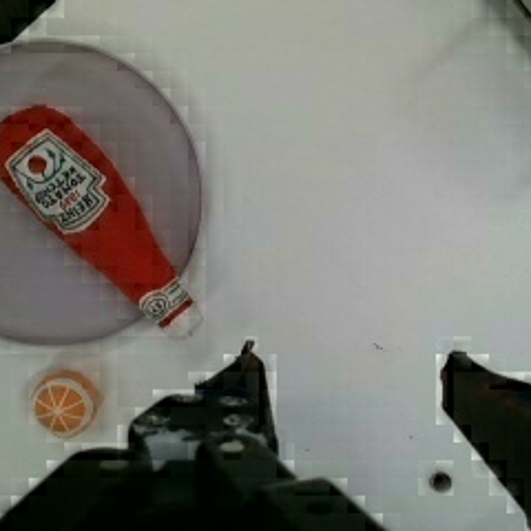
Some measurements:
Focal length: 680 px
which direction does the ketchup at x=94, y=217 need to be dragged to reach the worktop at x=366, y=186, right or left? right
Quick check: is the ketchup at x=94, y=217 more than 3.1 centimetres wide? yes
